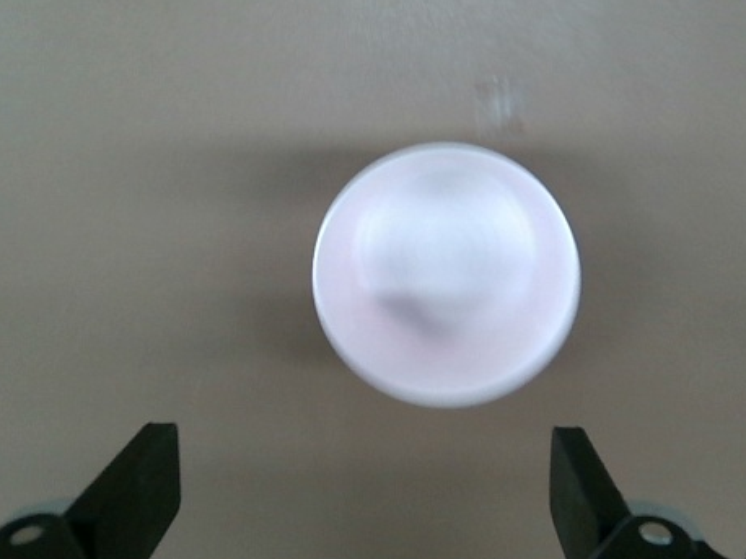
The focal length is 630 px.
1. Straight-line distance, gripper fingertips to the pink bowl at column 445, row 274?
Estimated at 167 millimetres.
